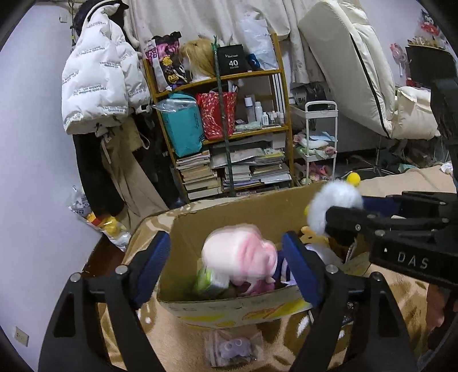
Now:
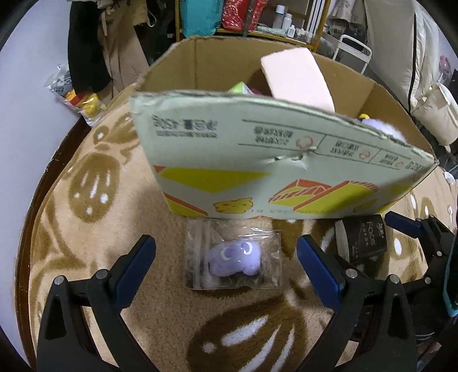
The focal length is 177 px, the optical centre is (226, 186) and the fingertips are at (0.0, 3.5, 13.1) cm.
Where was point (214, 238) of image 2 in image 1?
[219, 339]
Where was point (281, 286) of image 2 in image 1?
[267, 359]
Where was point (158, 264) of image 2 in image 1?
[189, 356]
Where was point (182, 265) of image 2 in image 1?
[204, 355]
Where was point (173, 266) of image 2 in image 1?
[199, 356]
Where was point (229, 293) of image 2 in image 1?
[234, 367]
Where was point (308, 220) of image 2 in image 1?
[284, 317]
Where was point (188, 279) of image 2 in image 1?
[208, 361]
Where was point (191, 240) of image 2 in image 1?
[206, 342]
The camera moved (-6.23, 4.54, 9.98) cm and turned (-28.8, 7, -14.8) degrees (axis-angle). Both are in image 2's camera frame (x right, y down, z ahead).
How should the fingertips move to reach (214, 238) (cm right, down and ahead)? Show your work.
Same point in image 1: (219, 339)
Lens distortion: too large to triangulate
Depth by eye ≈ 14.0 cm
Right of the camera = (x - centre x) × depth / focal length = (214 - 226) × 14.0 / 177 = -0.9 cm
Down from the camera = (y - centre y) × depth / focal length = (238 - 186) × 14.0 / 177 = 4.1 cm
From the fingertips = (right, down, depth) - fingertips = (-0.9, 4.1, 14.0) - (0.0, 3.5, 13.1) = (-0.9, 0.6, 0.9) cm
Would closing now pinch that exact spot? maybe
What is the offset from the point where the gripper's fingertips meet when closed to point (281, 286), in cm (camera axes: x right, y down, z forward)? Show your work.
Same point in image 1: (267, 359)
Lens distortion: too large to triangulate
Depth by eye ≈ 12.4 cm
Right of the camera ≈ 4.6 cm
Down from the camera ≈ 8.3 cm
From the fingertips = (right, down, depth) - fingertips = (4.6, 8.3, 12.4) - (0.0, 3.5, 13.1) = (4.6, 4.8, -0.7) cm
Would closing now pinch that exact spot? no
